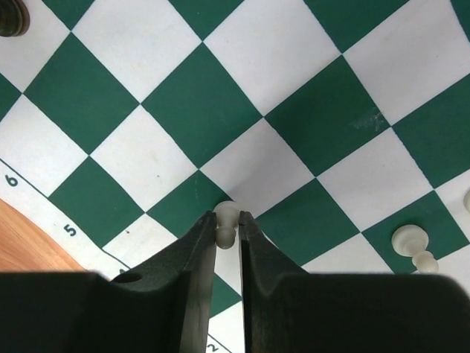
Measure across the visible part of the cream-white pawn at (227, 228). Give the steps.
Real size ≈ 2.2 cm
Edge pixels: (227, 201), (227, 248)
Size in the image = 248 - 201 = 47 px
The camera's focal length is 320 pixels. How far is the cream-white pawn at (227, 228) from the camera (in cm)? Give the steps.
Depth = focal length · real size / size in the image = 320 · 2.2 / 47 = 15.0 cm
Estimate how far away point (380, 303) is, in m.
0.031
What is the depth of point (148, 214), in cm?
15.8
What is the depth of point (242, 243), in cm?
10.2
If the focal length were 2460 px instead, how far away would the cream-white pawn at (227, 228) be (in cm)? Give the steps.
Depth = focal length · real size / size in the image = 2460 · 2.2 / 47 = 115.1 cm
